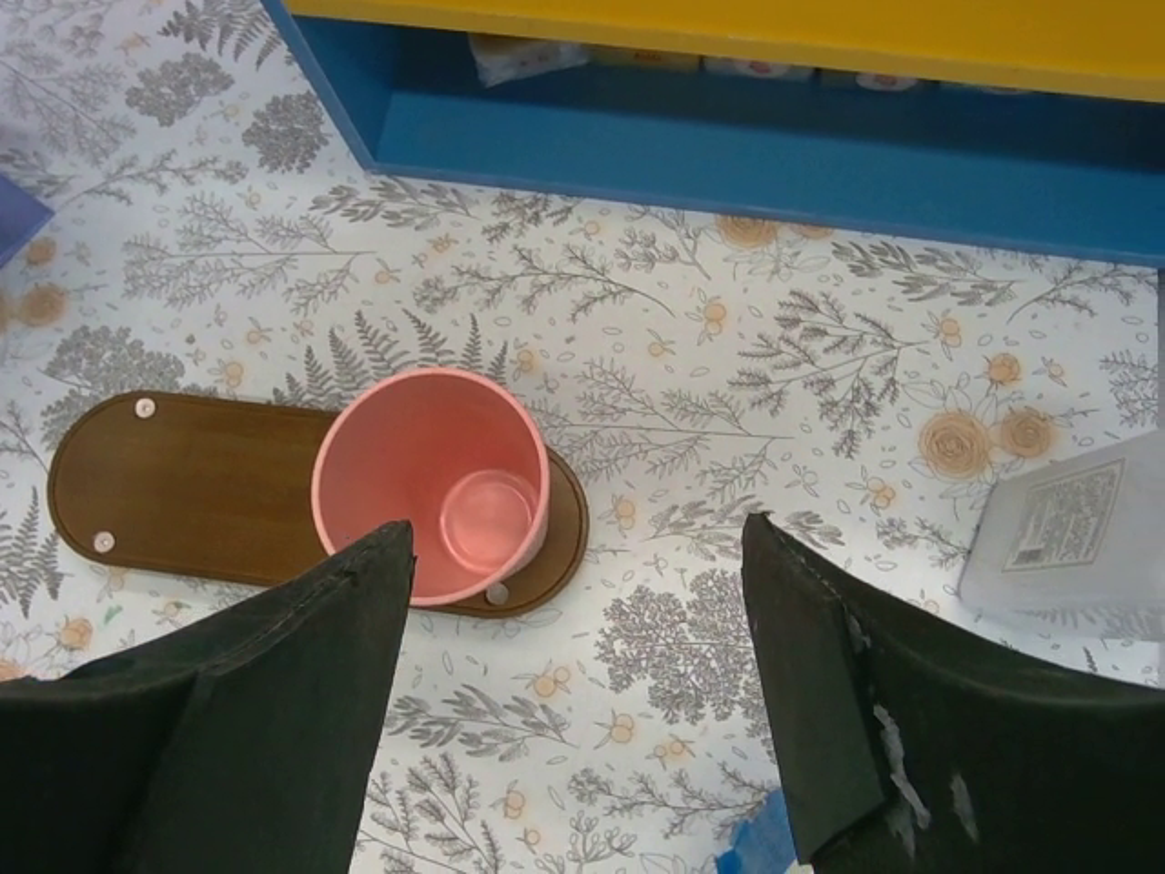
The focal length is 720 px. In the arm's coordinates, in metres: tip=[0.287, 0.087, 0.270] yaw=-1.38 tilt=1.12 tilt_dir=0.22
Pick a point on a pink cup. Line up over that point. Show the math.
Pink cup: pixel (439, 450)
Where the gripper would land: (612, 594)
Gap right in the image: about -0.080 m
Gap up in the image: about 0.064 m
Image right, in the arm's axes = (cos(yaw), sin(yaw)) = (cos(-1.38), sin(-1.38)) = (0.190, -0.982)
Image up, in the arm's axes = (-sin(yaw), cos(yaw)) = (0.982, 0.190)
Move = gap right * image right + gap up * image up = -0.080 * (0.190, -0.982) + 0.064 * (0.982, 0.190) = (0.048, 0.091) m
Target = tip + move = (0.287, 0.087) + (0.048, 0.091) = (0.335, 0.178) m
Distance to move = sqrt(0.048^2 + 0.091^2) = 0.103 m
Lined up before moving (within 0.02 m)? 0.103 >= 0.02, so no
